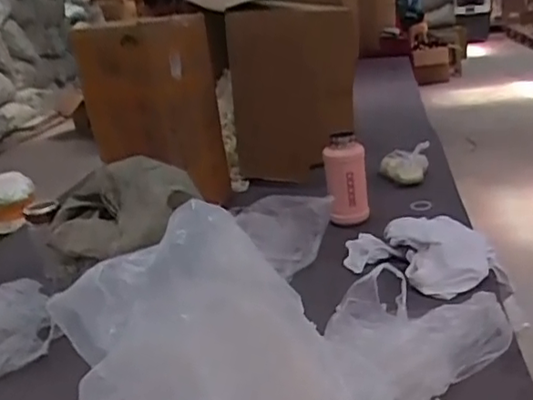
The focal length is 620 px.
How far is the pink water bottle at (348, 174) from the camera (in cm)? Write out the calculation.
Edge pixels: (342, 133), (349, 225)
Physical size ~ 21.9 cm
Apparent size = sqrt((349 - 342)**2 + (225 - 133)**2) = 92 px
Depth = focal length * physical size / apparent size = 620 * 21.9 / 92 = 147.6 cm
